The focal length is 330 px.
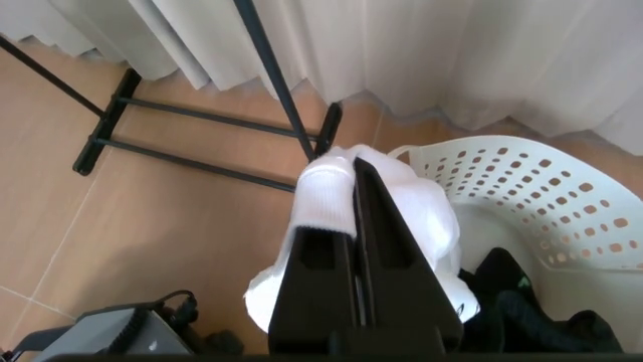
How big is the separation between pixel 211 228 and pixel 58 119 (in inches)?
30.21

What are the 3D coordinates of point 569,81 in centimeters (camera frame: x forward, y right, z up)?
(66.0, 50.5, 20.2)

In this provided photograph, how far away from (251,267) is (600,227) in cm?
74.4

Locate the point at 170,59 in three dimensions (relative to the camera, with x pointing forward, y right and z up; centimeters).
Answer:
(106.6, -49.5, 39.9)

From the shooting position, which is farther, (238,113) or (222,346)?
(238,113)

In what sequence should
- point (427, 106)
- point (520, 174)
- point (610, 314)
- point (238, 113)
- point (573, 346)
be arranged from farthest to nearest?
point (238, 113) → point (427, 106) → point (520, 174) → point (610, 314) → point (573, 346)

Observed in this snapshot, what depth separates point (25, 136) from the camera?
3.794 ft

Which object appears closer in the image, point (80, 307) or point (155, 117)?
point (80, 307)

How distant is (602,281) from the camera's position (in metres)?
0.55

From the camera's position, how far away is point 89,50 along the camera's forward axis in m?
1.23

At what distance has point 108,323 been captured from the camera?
0.60 m

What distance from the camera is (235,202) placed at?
0.94 meters

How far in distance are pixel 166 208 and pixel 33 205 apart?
0.48m

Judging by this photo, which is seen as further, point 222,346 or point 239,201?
point 239,201

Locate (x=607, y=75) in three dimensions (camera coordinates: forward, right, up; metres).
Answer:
(0.615, 0.542, 0.200)

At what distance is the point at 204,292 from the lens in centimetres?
86.4

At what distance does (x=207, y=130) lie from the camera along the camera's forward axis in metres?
1.04

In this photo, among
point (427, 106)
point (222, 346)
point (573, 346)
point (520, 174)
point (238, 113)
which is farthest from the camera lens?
point (238, 113)

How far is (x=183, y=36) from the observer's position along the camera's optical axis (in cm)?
82.8

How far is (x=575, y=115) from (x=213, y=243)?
0.95 m

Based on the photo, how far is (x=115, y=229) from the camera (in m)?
0.97

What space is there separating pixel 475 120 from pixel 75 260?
3.911 feet

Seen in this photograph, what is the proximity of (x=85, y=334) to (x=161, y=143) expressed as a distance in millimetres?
610
